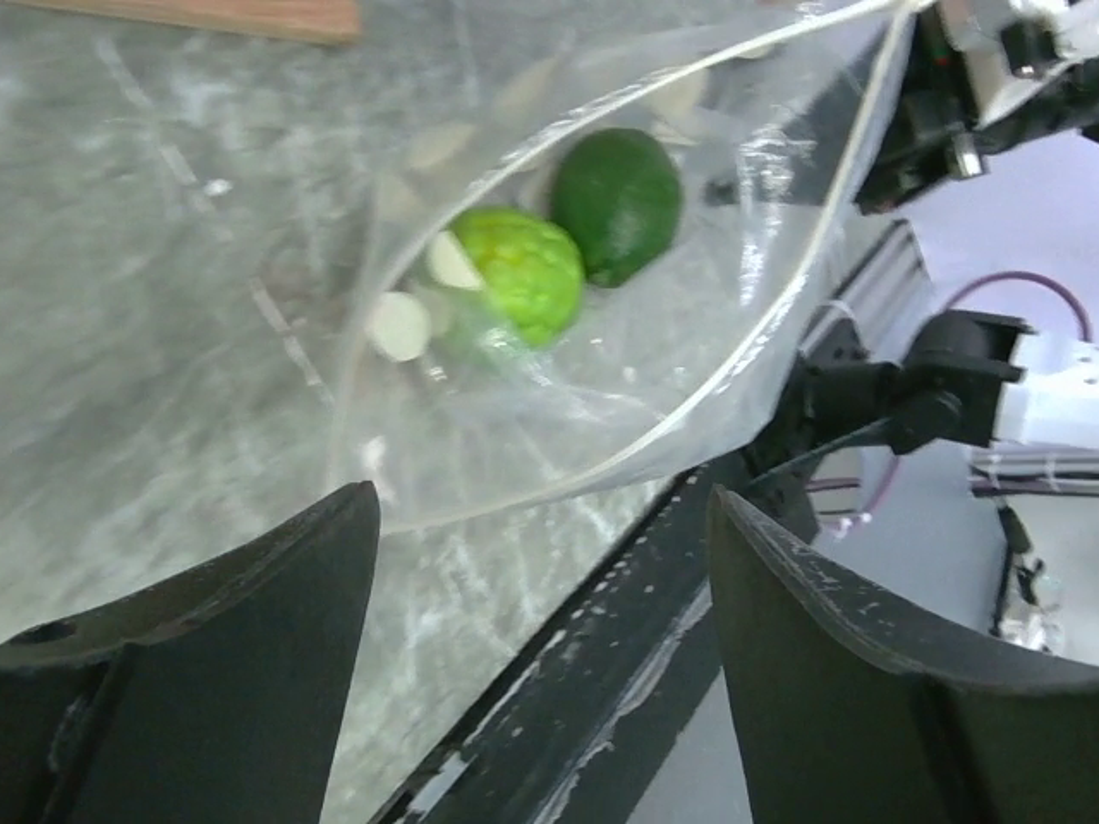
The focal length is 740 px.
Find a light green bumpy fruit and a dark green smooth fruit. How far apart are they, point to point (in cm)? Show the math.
Light green bumpy fruit: pixel (526, 275), depth ~ 30.9 cm
Dark green smooth fruit: pixel (622, 203), depth ~ 34.7 cm
Offset across the image ~ 5.9 cm
Depth offset = 34.7 - 30.9 = 3.8 cm
Total distance = sqrt(offset across the image**2 + depth offset**2) = sqrt(5.9**2 + 3.8**2) = 7.0 cm
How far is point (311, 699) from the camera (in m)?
0.110
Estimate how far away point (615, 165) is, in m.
0.350
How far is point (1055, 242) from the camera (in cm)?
68.0
